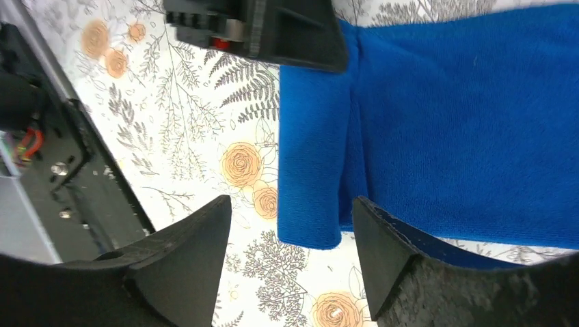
range to pixel (x=120, y=158) - 30.2cm
pixel (x=303, y=235) depth - 20.2cm
distance camera to pixel (x=22, y=46) - 33.4cm
pixel (x=320, y=269) range from camera - 23.8cm
lens-to-pixel (x=124, y=52) distance - 29.9cm
pixel (x=153, y=102) → pixel (x=22, y=46) length - 18.7cm
